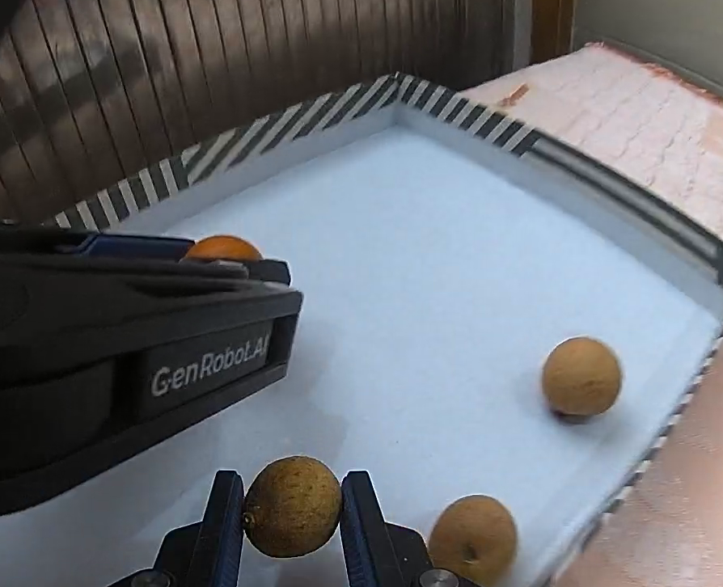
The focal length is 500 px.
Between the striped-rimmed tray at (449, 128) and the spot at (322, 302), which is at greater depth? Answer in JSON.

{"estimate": "striped-rimmed tray at (449, 128)"}

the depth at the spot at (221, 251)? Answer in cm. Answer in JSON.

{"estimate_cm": 15.7}

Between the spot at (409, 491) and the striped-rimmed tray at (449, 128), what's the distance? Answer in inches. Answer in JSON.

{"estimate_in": 8.1}

